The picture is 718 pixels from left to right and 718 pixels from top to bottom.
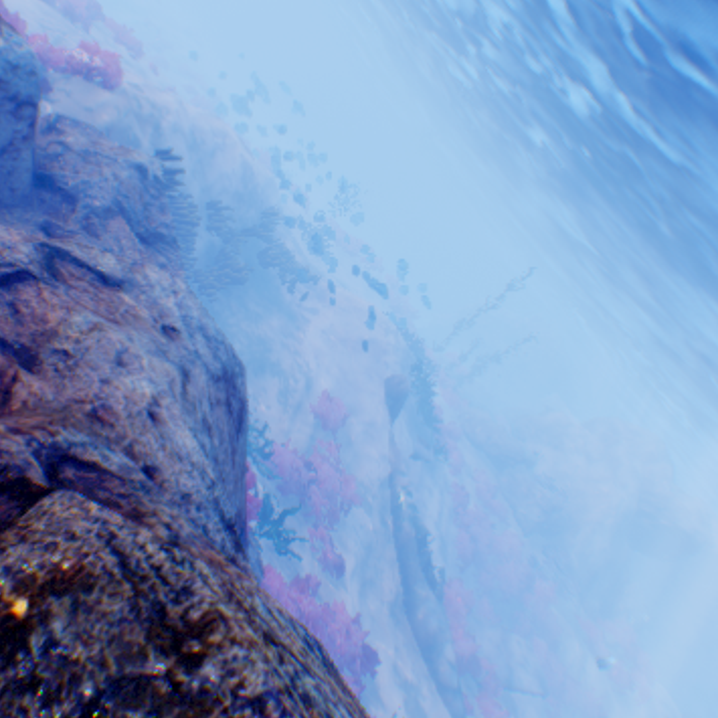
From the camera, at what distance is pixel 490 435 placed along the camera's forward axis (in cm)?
3335

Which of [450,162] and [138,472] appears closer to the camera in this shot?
[138,472]

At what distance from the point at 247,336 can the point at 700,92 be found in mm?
12845

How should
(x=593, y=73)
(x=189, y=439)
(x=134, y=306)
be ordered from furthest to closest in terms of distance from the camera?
(x=593, y=73) → (x=134, y=306) → (x=189, y=439)

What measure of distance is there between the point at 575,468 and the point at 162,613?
35.8 metres

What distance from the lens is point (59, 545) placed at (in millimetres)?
2155

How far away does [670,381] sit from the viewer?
4100 cm

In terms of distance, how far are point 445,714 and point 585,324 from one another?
48.0m

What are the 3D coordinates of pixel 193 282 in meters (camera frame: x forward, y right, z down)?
(17.68, -4.65, -2.21)

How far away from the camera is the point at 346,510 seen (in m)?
18.3

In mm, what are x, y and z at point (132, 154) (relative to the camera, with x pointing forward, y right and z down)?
(8786, -3252, -2939)

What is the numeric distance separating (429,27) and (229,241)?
18.6 m

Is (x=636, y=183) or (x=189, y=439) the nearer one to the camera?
(x=189, y=439)

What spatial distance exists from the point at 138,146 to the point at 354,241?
2883 cm

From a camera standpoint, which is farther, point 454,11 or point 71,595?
point 454,11

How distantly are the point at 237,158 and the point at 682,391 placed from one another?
3104cm

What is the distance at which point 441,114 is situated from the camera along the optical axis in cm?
4778

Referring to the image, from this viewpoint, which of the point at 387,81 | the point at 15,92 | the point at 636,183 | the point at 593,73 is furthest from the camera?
the point at 387,81

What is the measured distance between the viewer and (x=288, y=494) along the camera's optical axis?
647 inches

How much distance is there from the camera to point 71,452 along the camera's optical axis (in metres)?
3.09

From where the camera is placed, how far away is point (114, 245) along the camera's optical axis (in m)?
7.48

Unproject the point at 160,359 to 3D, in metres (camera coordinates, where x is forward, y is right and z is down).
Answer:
(4.88, -1.51, -0.03)

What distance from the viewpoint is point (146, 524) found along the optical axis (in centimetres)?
285
